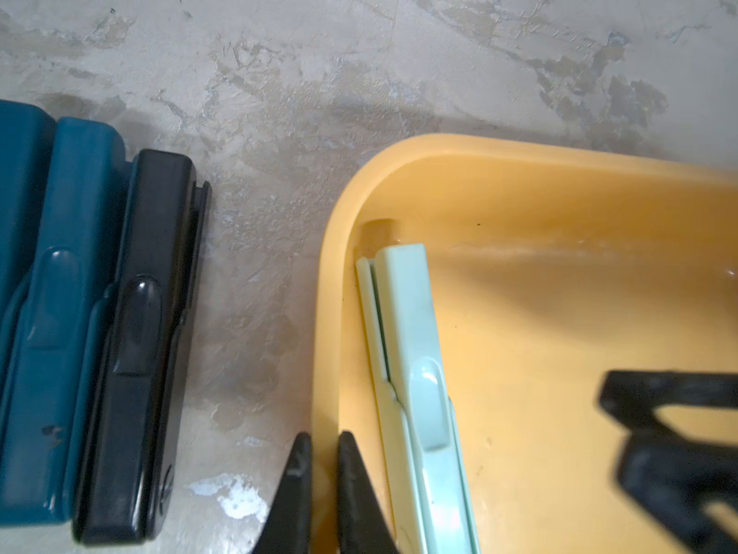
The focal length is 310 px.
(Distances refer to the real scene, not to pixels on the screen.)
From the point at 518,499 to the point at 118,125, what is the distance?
0.906 ft

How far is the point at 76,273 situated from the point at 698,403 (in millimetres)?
219

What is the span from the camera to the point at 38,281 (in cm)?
9.6

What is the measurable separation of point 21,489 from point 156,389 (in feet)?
0.15

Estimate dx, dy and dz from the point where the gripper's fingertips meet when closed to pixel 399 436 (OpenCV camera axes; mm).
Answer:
(24, 17, 45)

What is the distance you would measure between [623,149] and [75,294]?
34.0 centimetres

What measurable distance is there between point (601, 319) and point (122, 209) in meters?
0.27

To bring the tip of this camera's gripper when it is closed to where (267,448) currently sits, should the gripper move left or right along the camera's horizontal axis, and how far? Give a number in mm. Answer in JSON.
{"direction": "left", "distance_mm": 37}

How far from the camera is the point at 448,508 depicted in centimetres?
13.5

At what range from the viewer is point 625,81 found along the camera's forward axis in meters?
0.26

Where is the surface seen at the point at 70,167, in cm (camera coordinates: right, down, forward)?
(-11.2, -3.8, 10.3)

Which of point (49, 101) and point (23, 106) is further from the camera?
point (49, 101)

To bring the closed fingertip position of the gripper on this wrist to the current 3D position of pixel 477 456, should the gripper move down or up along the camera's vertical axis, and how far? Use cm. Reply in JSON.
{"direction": "down", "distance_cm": 4.0}

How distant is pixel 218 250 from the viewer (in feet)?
0.49

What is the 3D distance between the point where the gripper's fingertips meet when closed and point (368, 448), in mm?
65

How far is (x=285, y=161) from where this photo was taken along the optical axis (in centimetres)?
16.5

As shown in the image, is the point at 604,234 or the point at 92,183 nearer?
the point at 92,183

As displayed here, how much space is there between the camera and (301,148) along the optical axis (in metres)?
0.17

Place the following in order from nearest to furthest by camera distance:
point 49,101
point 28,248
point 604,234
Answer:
point 28,248 < point 49,101 < point 604,234

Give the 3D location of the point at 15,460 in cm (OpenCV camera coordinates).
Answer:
(-11.6, 5.7, 8.9)

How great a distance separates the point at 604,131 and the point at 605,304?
12.2 cm

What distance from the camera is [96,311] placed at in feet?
0.34

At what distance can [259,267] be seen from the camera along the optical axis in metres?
0.15

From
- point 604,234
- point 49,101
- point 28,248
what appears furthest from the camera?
point 604,234

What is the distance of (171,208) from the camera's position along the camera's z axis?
11.4cm

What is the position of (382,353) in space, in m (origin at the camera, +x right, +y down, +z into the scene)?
(0.005, 0.034, 0.150)
